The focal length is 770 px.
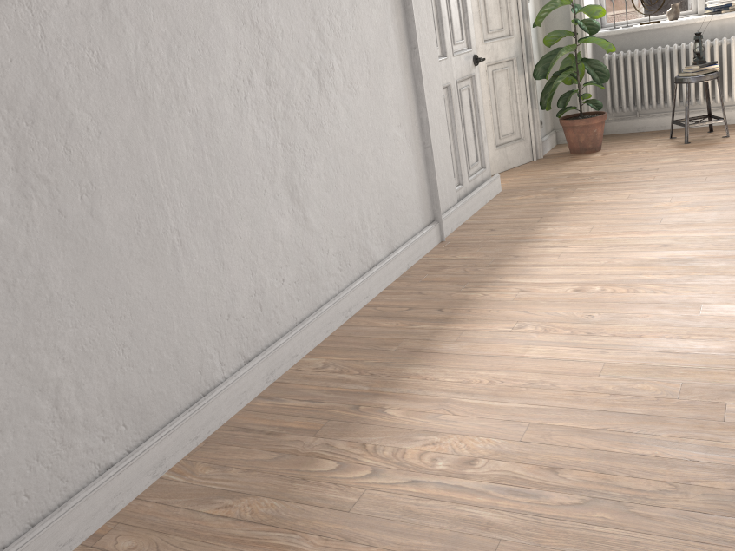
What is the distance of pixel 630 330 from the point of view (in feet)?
10.3

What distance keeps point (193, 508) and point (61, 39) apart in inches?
58.9

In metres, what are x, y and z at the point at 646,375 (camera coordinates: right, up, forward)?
(0.99, -0.35, 2.77)

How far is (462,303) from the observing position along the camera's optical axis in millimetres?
3736

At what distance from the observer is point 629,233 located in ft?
14.2

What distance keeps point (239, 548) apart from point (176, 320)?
88 cm

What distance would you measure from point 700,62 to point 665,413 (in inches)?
186

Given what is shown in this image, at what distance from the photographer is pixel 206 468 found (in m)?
2.63

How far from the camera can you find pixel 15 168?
2143mm

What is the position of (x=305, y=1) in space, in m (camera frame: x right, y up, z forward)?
(-0.28, 1.25, 3.48)

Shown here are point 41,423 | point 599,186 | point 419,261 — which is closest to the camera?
point 41,423

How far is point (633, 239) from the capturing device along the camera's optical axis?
4.23 meters

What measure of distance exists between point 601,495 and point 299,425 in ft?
3.65

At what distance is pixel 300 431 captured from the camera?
278 centimetres

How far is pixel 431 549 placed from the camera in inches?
80.9

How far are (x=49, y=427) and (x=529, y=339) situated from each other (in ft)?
6.18

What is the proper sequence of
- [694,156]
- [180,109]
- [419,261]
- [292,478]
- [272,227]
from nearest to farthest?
[292,478] < [180,109] < [272,227] < [419,261] < [694,156]

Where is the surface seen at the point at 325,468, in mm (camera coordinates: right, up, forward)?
(-136, -628, 2517)

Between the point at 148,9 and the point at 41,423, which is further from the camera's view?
the point at 148,9

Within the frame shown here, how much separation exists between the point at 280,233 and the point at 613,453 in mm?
1634

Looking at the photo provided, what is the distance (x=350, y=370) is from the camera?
3.21m

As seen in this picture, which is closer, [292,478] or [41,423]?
[41,423]

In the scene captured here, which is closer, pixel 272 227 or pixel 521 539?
pixel 521 539
